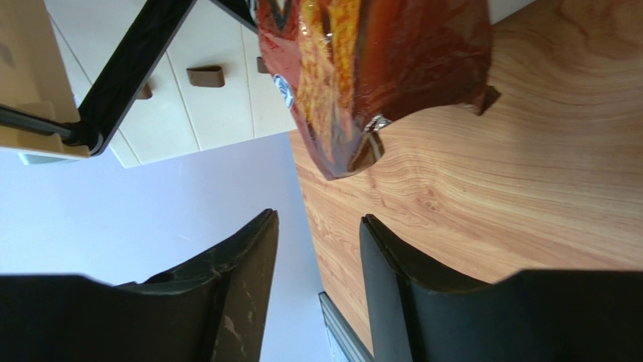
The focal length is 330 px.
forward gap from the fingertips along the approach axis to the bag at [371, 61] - 10 mm
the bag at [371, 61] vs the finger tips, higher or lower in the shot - higher
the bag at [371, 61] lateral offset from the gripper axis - right by 17 mm
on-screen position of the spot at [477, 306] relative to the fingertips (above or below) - below
